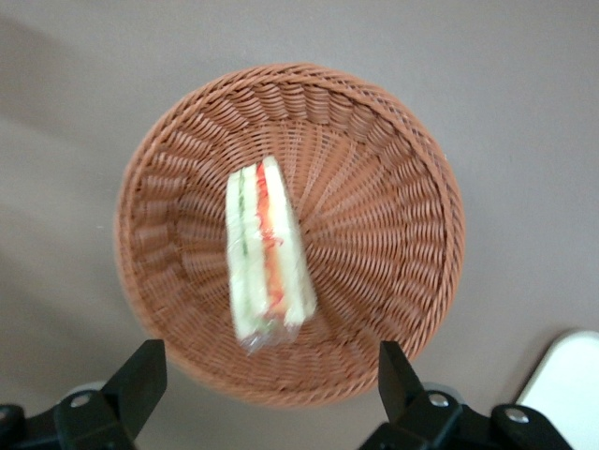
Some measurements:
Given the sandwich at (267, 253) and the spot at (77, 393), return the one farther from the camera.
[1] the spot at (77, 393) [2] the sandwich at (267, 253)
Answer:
[2] the sandwich at (267, 253)
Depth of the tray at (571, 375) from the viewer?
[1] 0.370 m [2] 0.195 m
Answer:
[1] 0.370 m
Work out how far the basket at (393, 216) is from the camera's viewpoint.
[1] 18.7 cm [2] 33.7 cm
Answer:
[2] 33.7 cm
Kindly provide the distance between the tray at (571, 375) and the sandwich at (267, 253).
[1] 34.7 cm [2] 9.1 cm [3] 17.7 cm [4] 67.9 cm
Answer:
[1] 34.7 cm
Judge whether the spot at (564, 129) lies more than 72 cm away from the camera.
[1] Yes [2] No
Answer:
[2] No
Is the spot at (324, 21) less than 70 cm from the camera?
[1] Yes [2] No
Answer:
[1] Yes
